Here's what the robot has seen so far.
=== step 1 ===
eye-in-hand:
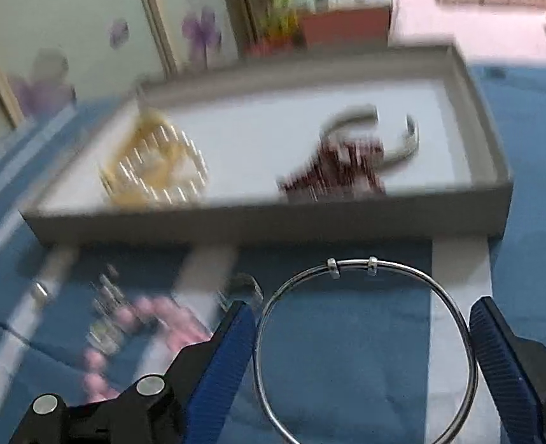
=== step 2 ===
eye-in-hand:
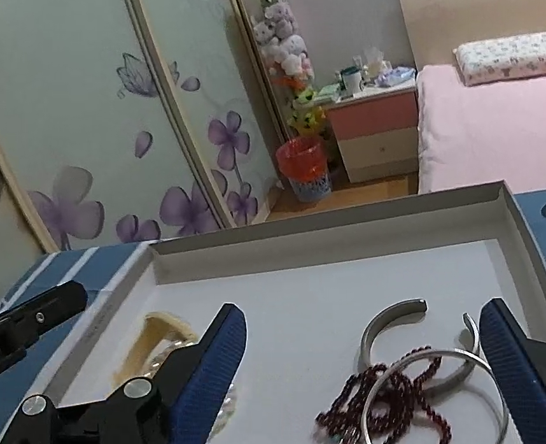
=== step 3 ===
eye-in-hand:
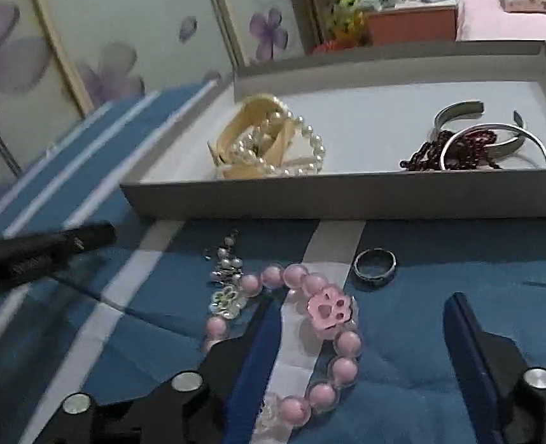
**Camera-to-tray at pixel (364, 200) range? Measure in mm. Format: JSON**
{"result_mm": 204}

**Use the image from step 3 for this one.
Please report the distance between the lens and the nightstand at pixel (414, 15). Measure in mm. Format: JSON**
{"result_mm": 1587}

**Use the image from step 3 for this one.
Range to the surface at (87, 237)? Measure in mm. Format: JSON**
{"result_mm": 239}

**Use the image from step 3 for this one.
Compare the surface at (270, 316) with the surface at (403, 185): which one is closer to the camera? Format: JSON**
{"result": "surface at (270, 316)"}

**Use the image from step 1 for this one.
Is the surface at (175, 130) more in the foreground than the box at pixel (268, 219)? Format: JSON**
{"result": false}

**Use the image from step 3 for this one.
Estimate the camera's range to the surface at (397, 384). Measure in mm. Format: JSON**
{"result_mm": 141}

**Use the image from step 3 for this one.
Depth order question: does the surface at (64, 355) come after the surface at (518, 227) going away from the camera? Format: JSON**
{"result": true}

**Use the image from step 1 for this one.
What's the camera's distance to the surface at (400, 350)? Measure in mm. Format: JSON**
{"result_mm": 148}

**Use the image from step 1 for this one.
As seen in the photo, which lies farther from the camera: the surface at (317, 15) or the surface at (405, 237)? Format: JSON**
{"result": "surface at (317, 15)"}

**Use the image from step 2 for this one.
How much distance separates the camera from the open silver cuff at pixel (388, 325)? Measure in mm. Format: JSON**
{"result_mm": 224}

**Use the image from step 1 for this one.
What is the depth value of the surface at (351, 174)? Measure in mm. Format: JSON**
{"result_mm": 223}

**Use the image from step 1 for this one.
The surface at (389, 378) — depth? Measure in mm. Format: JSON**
{"result_mm": 140}

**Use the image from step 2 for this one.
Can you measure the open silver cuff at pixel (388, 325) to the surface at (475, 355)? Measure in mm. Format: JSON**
{"result_mm": 61}

